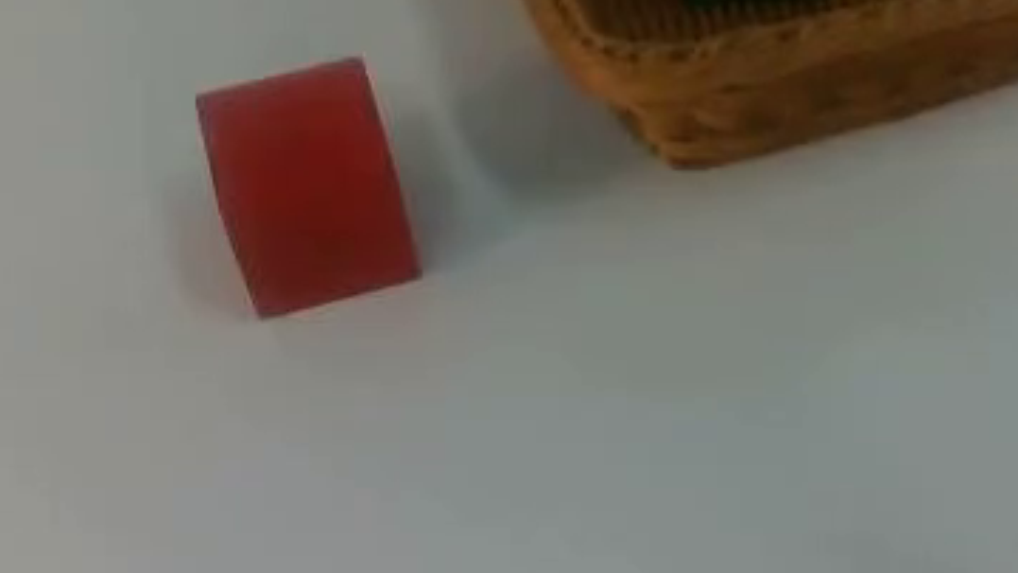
Input: how wide the red cube seen at (x=304, y=182) is, in millimeters?
Output: 49 mm.
Input: How far is the basket seen at (x=866, y=58) from where the picture was taken, in millimeters?
Output: 483 mm.
Input: Could you tell me how far apart the basket seen at (x=866, y=58) and the red cube seen at (x=304, y=182) really are, in millimeters?
Output: 159 mm.
